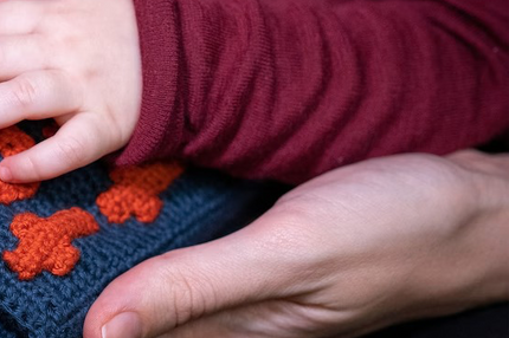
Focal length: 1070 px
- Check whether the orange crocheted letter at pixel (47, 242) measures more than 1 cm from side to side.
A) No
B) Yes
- B)
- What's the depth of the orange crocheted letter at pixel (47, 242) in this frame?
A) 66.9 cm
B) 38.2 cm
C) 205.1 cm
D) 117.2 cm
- B)
